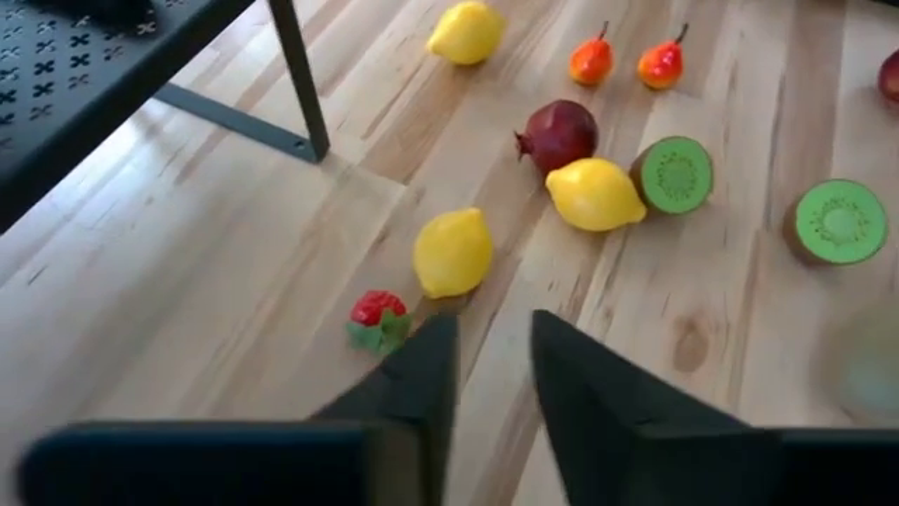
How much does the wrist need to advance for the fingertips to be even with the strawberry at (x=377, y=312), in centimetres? About 11 centimetres.
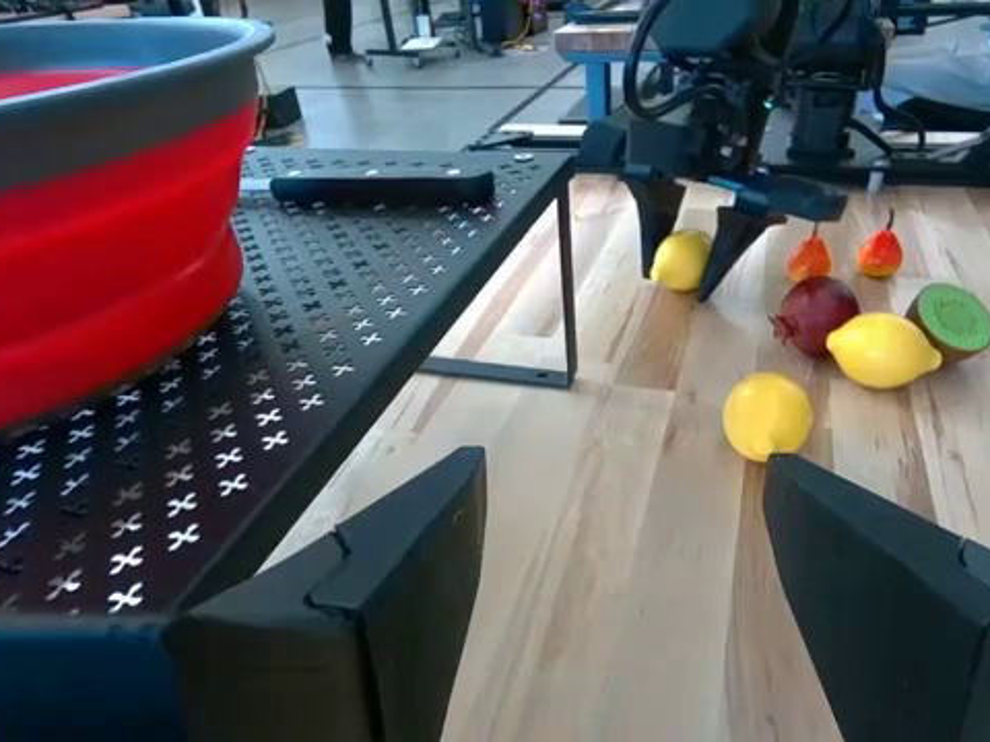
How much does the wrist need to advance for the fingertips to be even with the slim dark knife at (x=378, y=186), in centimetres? About 21 centimetres.
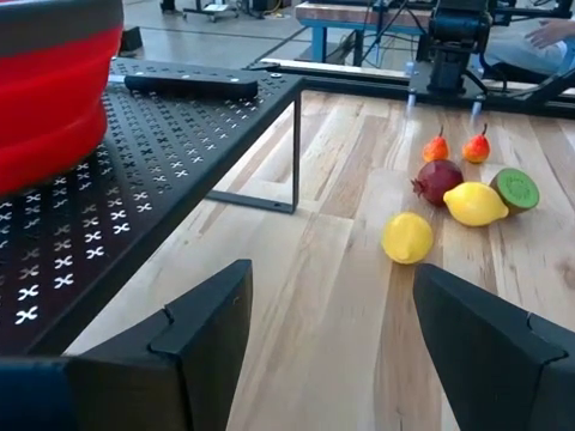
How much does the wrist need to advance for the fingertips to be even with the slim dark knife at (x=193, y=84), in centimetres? About 21 centimetres.
